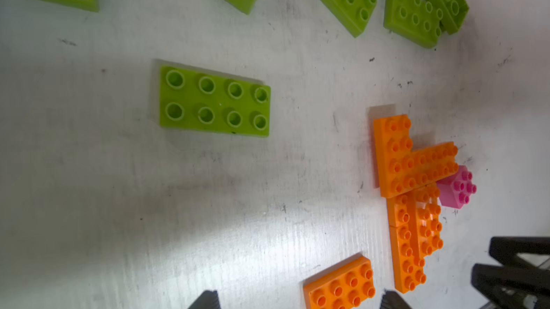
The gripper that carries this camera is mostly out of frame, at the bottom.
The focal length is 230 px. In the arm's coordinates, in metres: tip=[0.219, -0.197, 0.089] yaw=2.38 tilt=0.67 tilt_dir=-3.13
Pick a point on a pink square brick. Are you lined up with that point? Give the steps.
Pink square brick: at (456, 186)
Where the gripper would land if lowered vertically: (246, 247)
Offset right in the picture ~ 0.204 m
Offset up in the picture ~ 0.032 m
Picture right, in the arm's axes = (cos(yaw), sin(yaw)) = (cos(2.38), sin(2.38)) = (-0.724, 0.690)
Picture up, in the arm's axes = (-sin(yaw), cos(yaw)) = (-0.690, -0.724)
Move = offset right * picture right + offset up * picture up = 0.204 * (-0.724, 0.690) + 0.032 * (-0.690, -0.724) = (-0.170, 0.118) m
Goal = tip + move = (0.219, -0.197) + (-0.170, 0.118) = (0.049, -0.079) m
Length of the move = sqrt((-0.170)**2 + 0.118**2) = 0.207 m
Lined up (within 0.02 m)? 0.207 >= 0.02, so no
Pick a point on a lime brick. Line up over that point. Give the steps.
Lime brick: at (205, 102)
Where the gripper would land if lowered vertically: (246, 247)
Offset right in the picture ~ -0.027 m
Offset up in the picture ~ 0.088 m
Picture right, in the arm's axes = (cos(yaw), sin(yaw)) = (cos(2.38), sin(2.38)) = (-0.724, 0.690)
Picture up, in the arm's axes = (-sin(yaw), cos(yaw)) = (-0.690, -0.724)
Move = offset right * picture right + offset up * picture up = -0.027 * (-0.724, 0.690) + 0.088 * (-0.690, -0.724) = (-0.041, -0.082) m
Goal = tip + move = (0.219, -0.197) + (-0.041, -0.082) = (0.178, -0.279) m
Length of the move = sqrt((-0.041)**2 + (-0.082)**2) = 0.092 m
Already lined up (within 0.02 m)? 0.092 >= 0.02, so no
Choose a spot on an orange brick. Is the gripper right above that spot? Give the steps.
Orange brick: at (337, 292)
Where the gripper would land if lowered vertically: (246, 247)
Offset right in the picture ~ 0.070 m
Offset up in the picture ~ -0.043 m
Picture right, in the arm's axes = (cos(yaw), sin(yaw)) = (cos(2.38), sin(2.38)) = (-0.724, 0.690)
Picture up, in the arm's axes = (-sin(yaw), cos(yaw)) = (-0.690, -0.724)
Move = offset right * picture right + offset up * picture up = 0.070 * (-0.724, 0.690) + (-0.043) * (-0.690, -0.724) = (-0.021, 0.079) m
Goal = tip + move = (0.219, -0.197) + (-0.021, 0.079) = (0.198, -0.118) m
Length of the move = sqrt((-0.021)**2 + 0.079**2) = 0.082 m
Lined up (within 0.02 m)? 0.082 >= 0.02, so no
